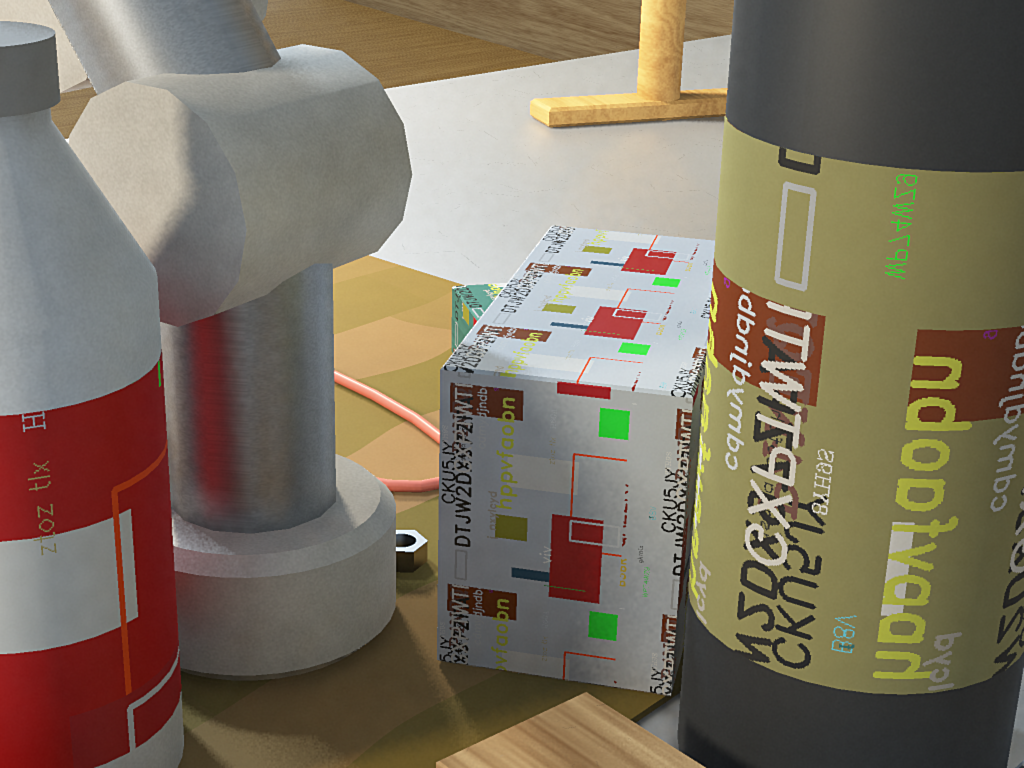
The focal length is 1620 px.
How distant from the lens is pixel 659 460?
1.234 ft

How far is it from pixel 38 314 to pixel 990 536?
0.624 feet

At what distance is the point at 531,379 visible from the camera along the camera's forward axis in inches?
14.82

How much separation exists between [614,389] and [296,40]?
14.419 ft

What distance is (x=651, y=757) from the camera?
1.098 ft

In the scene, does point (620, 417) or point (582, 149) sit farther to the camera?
point (582, 149)

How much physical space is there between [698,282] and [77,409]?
0.192 metres

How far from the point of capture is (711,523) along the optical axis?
348 mm

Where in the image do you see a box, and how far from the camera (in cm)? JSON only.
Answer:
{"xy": [576, 462], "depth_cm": 38.1}

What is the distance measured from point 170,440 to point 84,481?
0.084 meters

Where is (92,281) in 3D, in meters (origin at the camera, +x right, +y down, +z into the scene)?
(-0.080, -0.020, 0.311)

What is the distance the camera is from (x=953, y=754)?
0.343 m

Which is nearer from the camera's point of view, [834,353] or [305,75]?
[834,353]

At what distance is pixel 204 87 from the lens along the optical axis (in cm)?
35.7

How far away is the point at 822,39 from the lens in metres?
0.293

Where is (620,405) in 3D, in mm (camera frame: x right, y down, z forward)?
(25, 5, 373)

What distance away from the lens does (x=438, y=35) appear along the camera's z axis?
4747 mm

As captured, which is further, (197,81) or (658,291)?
(658,291)
